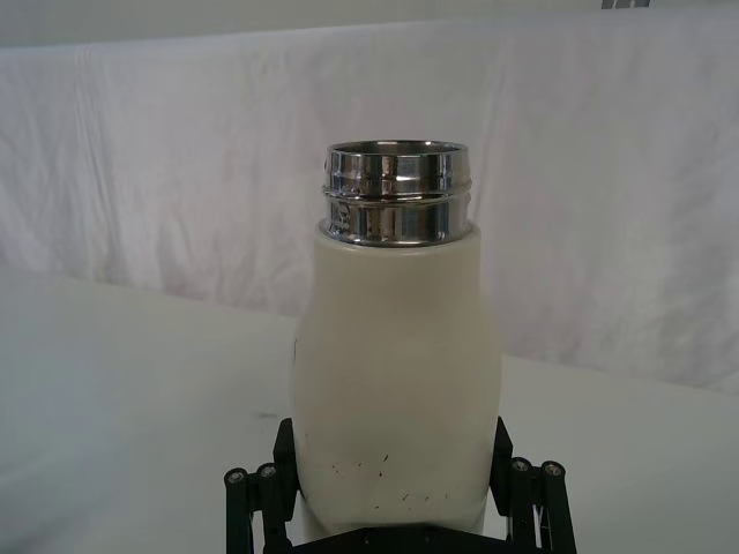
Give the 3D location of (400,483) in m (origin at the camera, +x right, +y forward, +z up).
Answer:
(0.008, 0.136, -0.060)

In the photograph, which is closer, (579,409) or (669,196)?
(579,409)

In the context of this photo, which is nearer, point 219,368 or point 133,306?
point 219,368

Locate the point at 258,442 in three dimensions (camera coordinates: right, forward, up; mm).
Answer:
(-86, 339, -119)

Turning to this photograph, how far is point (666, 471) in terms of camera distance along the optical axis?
0.31 meters

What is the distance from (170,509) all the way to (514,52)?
1.489 feet

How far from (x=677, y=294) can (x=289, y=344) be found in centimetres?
38.8

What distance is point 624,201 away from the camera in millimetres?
424

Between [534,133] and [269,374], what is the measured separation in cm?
33.7

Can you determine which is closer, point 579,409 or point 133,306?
point 579,409

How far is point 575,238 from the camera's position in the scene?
450 millimetres

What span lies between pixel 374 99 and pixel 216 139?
21.3 centimetres

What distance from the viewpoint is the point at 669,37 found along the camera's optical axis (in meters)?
0.37

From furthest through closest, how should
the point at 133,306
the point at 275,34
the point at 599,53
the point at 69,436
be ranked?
the point at 133,306
the point at 275,34
the point at 599,53
the point at 69,436

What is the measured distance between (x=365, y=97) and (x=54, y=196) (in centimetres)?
53.4

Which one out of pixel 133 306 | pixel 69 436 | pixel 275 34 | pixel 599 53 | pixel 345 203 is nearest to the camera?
pixel 345 203

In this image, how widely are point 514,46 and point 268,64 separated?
0.858 ft

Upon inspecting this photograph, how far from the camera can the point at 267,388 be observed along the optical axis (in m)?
0.40

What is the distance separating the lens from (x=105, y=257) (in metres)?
0.70

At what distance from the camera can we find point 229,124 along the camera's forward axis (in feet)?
1.78

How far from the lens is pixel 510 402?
38.0cm

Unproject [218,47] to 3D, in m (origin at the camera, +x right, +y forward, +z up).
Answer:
(-0.177, 0.517, 0.271)

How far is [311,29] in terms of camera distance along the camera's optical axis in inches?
18.98
